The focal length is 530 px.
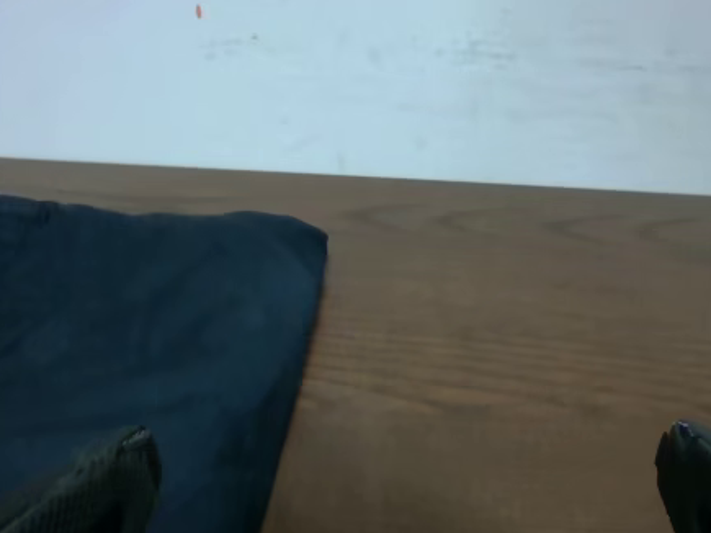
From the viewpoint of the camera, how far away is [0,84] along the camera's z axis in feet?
1.921

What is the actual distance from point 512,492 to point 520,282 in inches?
7.98

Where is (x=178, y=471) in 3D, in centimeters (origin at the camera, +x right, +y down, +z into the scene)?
(-7.7, 9.0, 24.1)

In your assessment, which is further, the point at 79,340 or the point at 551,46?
the point at 551,46

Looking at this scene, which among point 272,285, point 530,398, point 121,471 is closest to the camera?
point 121,471

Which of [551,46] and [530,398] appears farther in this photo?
[551,46]

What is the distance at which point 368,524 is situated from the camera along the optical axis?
10.14 inches

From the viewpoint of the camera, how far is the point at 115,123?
0.596 m

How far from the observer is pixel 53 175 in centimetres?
59.9

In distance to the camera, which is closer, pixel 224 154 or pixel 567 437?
pixel 567 437

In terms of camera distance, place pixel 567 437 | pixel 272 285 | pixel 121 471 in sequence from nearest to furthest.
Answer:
pixel 121 471 → pixel 567 437 → pixel 272 285

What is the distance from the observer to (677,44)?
50.0 centimetres

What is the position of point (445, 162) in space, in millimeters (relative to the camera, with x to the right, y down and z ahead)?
(102, -117, 589)

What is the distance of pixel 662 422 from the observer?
0.305 m

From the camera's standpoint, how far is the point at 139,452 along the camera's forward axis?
9.4cm

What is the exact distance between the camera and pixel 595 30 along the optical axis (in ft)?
1.647

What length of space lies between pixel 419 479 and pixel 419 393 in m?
0.062

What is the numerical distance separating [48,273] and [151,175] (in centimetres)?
23.7

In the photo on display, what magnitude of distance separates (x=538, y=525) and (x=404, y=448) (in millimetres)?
80

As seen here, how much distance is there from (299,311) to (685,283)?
330mm

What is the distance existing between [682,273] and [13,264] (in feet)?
1.746

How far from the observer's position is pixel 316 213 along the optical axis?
1.751 feet

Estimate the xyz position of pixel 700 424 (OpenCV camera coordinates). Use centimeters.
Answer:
(21.0, 9.7, 30.3)
